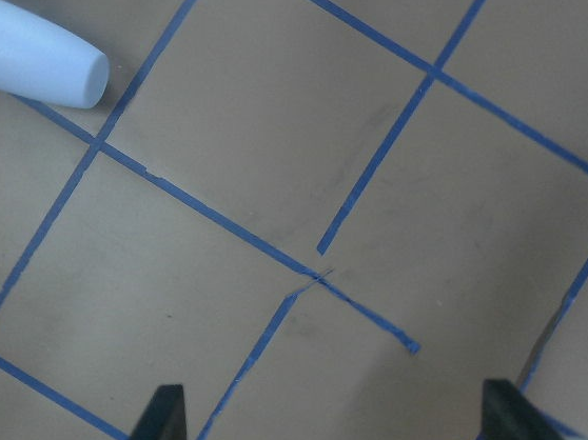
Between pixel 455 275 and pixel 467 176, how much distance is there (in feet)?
0.328

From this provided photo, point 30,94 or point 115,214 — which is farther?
point 115,214

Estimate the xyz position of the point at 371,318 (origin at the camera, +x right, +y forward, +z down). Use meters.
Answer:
(0.077, 0.489, 0.098)

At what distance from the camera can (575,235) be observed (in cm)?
49.3

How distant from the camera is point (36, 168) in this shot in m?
0.484

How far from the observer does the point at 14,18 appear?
420 mm

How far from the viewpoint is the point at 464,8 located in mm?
491

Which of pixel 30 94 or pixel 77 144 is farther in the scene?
pixel 77 144

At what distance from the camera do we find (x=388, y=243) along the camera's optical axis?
0.490m

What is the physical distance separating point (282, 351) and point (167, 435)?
0.371 meters

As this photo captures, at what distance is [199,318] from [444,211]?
0.266m

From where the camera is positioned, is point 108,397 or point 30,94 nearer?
point 30,94

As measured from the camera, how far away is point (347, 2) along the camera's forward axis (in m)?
0.490

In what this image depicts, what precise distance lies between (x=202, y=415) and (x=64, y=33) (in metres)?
0.382

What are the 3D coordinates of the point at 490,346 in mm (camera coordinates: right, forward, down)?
(197, 491, 127)

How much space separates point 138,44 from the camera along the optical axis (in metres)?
0.486

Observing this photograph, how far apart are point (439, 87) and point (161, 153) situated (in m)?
0.286

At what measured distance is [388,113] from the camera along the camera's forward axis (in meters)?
0.490

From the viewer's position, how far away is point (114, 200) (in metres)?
0.485

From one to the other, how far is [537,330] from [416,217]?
0.547ft

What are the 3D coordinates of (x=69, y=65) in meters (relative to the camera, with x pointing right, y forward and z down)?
(-0.196, 0.425, -0.135)
